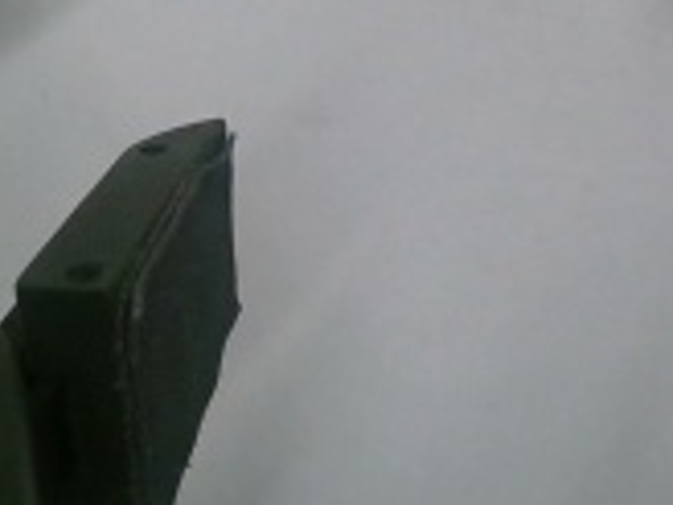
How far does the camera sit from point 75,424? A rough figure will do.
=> 8 centimeters.
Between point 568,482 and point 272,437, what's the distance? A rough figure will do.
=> 6 centimeters.
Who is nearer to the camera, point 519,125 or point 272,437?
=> Point 272,437.
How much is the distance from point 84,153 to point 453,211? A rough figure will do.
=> 8 centimeters.
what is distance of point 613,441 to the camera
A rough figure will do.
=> 18 centimeters.
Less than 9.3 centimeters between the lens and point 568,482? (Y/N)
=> N.
